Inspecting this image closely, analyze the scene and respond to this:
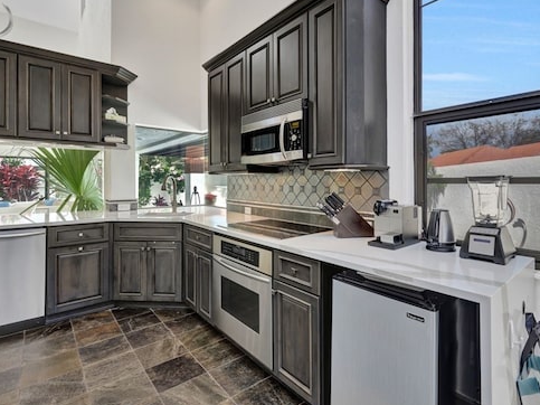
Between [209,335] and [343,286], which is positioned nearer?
[343,286]

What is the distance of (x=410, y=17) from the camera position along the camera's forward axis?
1.96 metres

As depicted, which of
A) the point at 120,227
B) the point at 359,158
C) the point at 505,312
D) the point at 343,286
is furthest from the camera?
the point at 120,227

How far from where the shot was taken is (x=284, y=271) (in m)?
1.84

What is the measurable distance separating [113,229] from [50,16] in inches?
136

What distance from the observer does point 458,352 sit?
1.55 m

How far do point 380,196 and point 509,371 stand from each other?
4.00 feet

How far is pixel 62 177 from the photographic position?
12.0 ft

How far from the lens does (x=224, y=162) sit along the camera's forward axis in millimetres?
3067

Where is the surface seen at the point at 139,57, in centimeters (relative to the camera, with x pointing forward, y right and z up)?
(387, -155, 175)

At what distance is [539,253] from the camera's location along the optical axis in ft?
4.77

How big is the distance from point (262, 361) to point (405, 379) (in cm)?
107

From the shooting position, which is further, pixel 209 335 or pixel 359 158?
pixel 209 335

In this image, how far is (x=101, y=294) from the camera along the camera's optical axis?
10.5 ft

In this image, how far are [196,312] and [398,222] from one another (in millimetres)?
2078

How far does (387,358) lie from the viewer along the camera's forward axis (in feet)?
4.12

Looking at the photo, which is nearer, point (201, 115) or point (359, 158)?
point (359, 158)

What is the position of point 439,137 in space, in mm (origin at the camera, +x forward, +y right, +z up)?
(1863, 1074, 412)

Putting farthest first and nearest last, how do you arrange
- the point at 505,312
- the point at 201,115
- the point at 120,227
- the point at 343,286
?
the point at 201,115 → the point at 120,227 → the point at 343,286 → the point at 505,312

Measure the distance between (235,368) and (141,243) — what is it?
1.60 meters

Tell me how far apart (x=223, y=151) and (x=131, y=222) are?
112 cm

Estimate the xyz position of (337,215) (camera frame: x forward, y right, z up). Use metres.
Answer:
(2.00, 0.44, -0.08)
